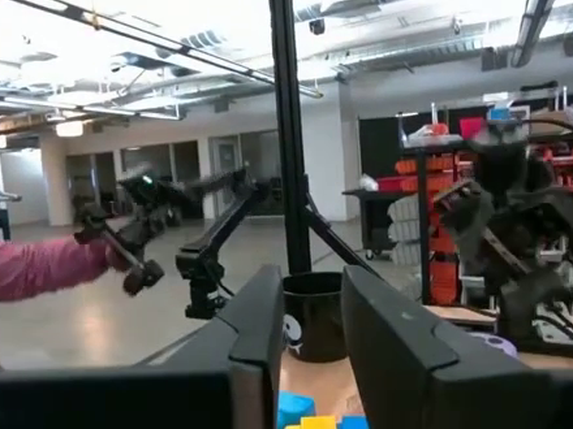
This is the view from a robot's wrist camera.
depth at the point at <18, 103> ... 16.4ft.
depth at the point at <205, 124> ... 17.9ft.
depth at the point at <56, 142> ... 17.5ft.
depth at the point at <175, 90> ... 17.7ft.
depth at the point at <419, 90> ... 17.0ft.
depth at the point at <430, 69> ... 16.9ft.
